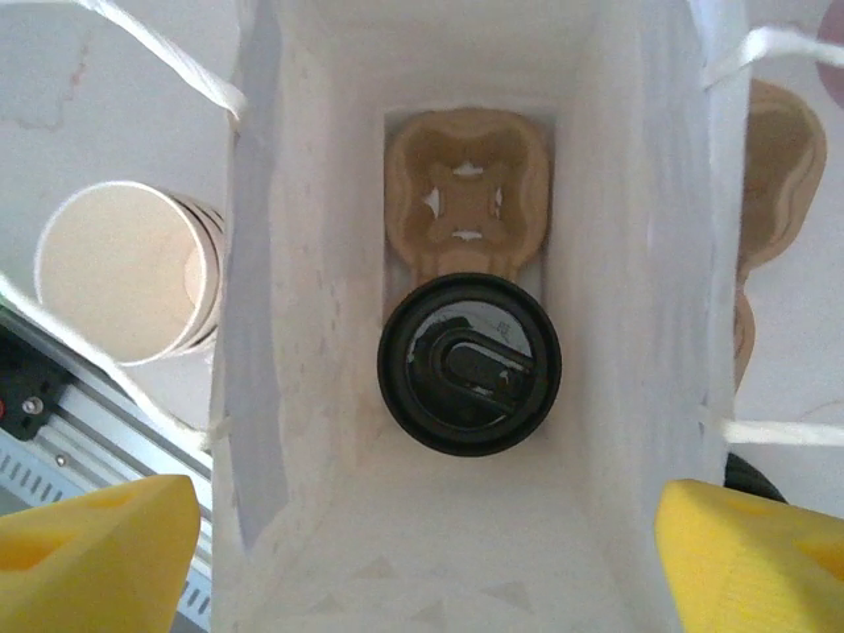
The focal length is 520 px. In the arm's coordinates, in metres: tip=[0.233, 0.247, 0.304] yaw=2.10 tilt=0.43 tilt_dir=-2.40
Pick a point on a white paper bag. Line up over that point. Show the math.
White paper bag: at (633, 198)
Spot straight below the gripper: (455, 375)
Offset right in the image ≈ 0.060 m
Offset up in the image ≈ 0.069 m
Image right, in the arm's axes = (cos(yaw), sin(yaw)) = (cos(2.10), sin(2.10)) = (-0.505, 0.863)
Image up, in the arm's axes = (-sin(yaw), cos(yaw)) = (-0.863, -0.505)
Move = offset right × image right + offset up × image up = 0.060 × (-0.505, 0.863) + 0.069 × (-0.863, -0.505) = (-0.090, 0.017) m
Goal = tip + move = (0.233, 0.247) + (-0.090, 0.017) = (0.143, 0.264) m
Length of the move = √((-0.090)² + 0.017²) = 0.092 m
Already lined up (within 0.02 m)? 0.092 ≥ 0.02, so no
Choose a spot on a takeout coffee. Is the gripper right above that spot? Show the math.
Takeout coffee: at (470, 365)
Spot straight below the gripper: (455, 375)
Offset right in the image ≈ 0.007 m
Offset up in the image ≈ 0.005 m
Image right, in the arm's axes = (cos(yaw), sin(yaw)) = (cos(2.10), sin(2.10)) = (-0.505, 0.863)
Image up, in the arm's axes = (-sin(yaw), cos(yaw)) = (-0.863, -0.505)
Move = offset right × image right + offset up × image up = 0.007 × (-0.505, 0.863) + 0.005 × (-0.863, -0.505) = (-0.008, 0.004) m
Goal = tip + move = (0.233, 0.247) + (-0.008, 0.004) = (0.225, 0.251) m
Length of the move = √((-0.008)² + 0.004²) = 0.009 m
Lined up (within 0.02 m)? 0.009 < 0.02, so yes
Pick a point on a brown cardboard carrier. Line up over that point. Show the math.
Brown cardboard carrier: at (466, 198)
Spot straight below the gripper: (455, 375)
Offset right in the image ≈ 0.002 m
Offset up in the image ≈ 0.107 m
Image right, in the arm's axes = (cos(yaw), sin(yaw)) = (cos(2.10), sin(2.10)) = (-0.505, 0.863)
Image up, in the arm's axes = (-sin(yaw), cos(yaw)) = (-0.863, -0.505)
Move = offset right × image right + offset up × image up = 0.002 × (-0.505, 0.863) + 0.107 × (-0.863, -0.505) = (-0.093, -0.052) m
Goal = tip + move = (0.233, 0.247) + (-0.093, -0.052) = (0.140, 0.195) m
Length of the move = √((-0.093)² + (-0.052)²) = 0.107 m
Already lined up (within 0.02 m)? 0.107 ≥ 0.02, so no
